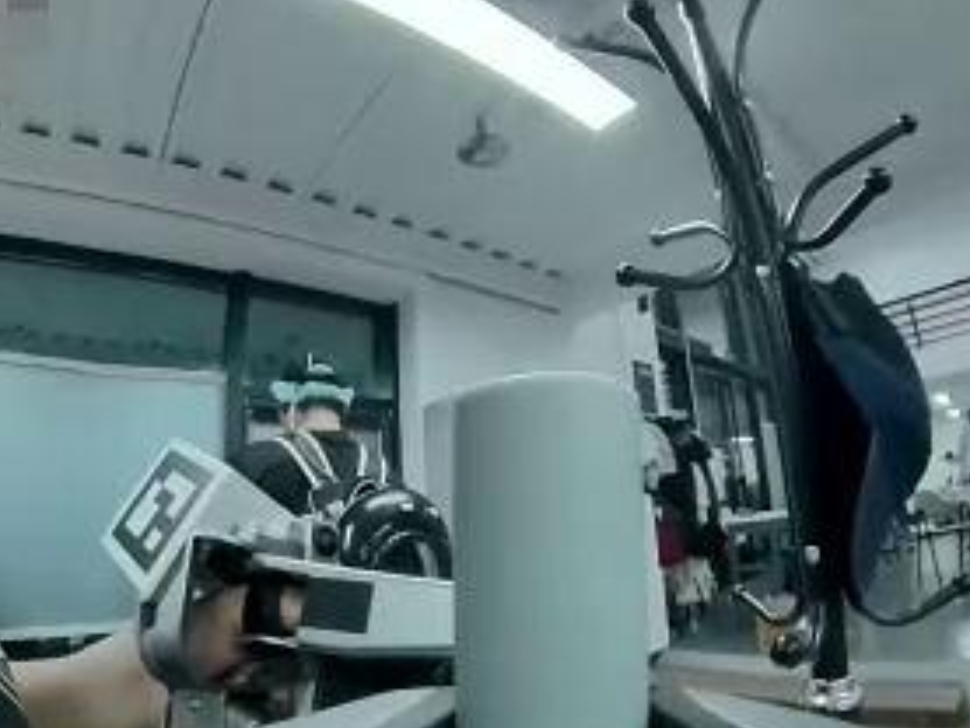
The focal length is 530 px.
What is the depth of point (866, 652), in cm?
268.7
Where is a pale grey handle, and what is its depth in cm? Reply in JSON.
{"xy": [551, 596], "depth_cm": 8.1}
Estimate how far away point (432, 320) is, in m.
3.053
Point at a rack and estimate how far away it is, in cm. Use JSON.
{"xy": [761, 260], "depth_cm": 44.0}
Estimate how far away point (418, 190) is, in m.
2.576
